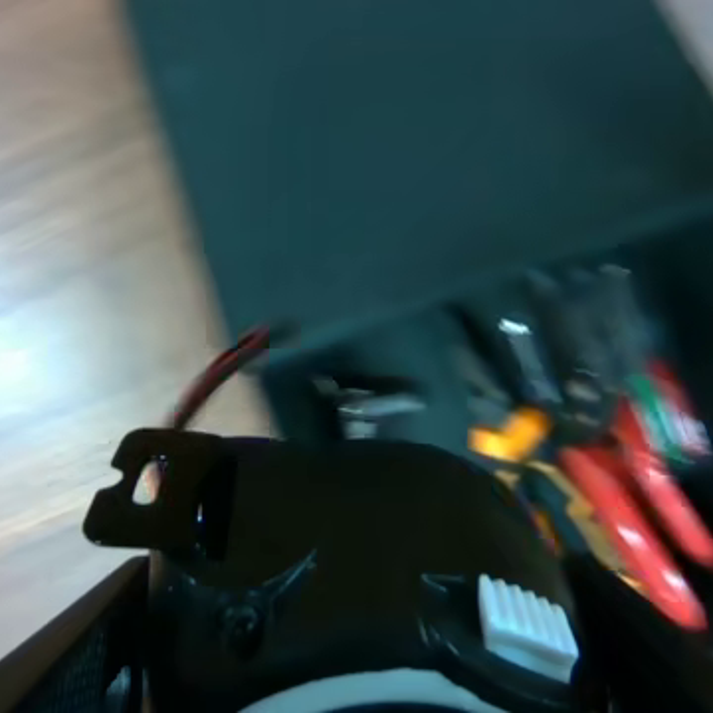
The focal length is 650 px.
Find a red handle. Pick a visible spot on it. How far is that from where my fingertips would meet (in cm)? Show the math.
Where the fingertips would meet: at (360, 586), depth ≈ 9.5 cm
Red handle: at (648, 561), depth ≈ 26.9 cm
Ahead = object depth - fingertip depth = 26.9 - 9.5 = 17.4 cm
Right of the fingertips ≈ 11.9 cm
Down from the fingertips ≈ 5.2 cm
Total distance = √(ahead² + right² + down²) = √(17.4² + 11.9² + 5.2²) = 21.7 cm
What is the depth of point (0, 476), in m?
0.30
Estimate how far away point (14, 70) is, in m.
0.27
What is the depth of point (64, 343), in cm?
29.0
